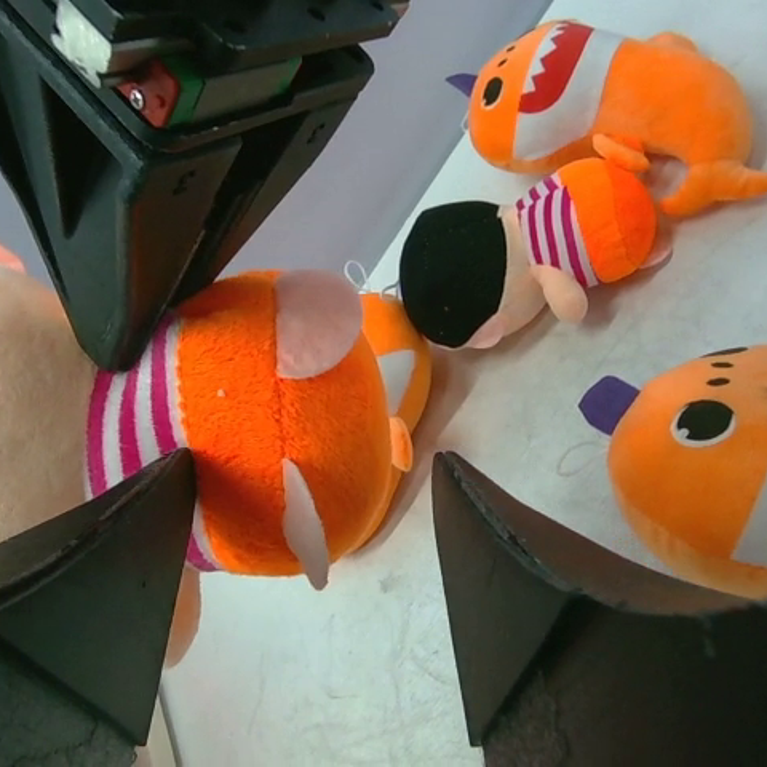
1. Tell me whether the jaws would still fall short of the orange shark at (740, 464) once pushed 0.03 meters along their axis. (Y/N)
Y
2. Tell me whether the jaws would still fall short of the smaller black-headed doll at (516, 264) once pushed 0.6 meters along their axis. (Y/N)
N
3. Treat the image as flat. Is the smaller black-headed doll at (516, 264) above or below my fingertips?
The smaller black-headed doll at (516, 264) appears above the fingertips in the image.
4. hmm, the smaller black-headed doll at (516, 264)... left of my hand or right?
The side of the gripper that the smaller black-headed doll at (516, 264) is on is the right.
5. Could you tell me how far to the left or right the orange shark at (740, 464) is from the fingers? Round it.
In the left-right direction, the orange shark at (740, 464) is displaced from the claw by 0.16 meters right.
